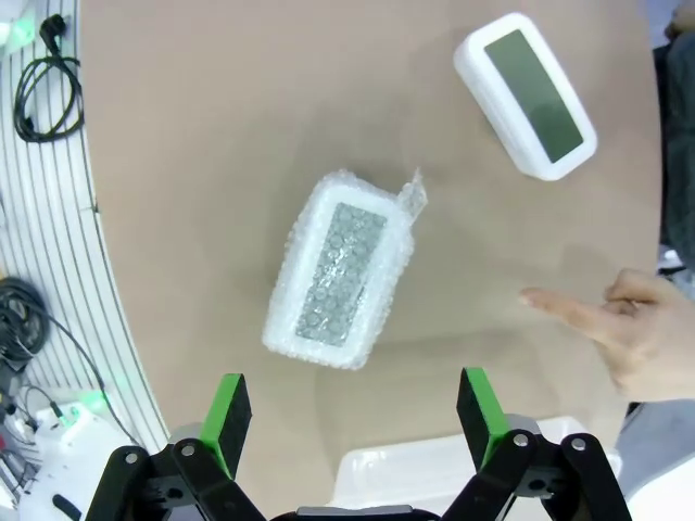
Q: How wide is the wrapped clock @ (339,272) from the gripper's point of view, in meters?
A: 0.090
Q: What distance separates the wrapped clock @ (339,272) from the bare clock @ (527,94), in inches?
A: 8.1
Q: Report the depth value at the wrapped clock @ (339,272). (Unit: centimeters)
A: 29.9
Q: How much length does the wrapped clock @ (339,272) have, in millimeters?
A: 145
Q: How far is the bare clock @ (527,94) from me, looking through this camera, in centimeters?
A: 26.9
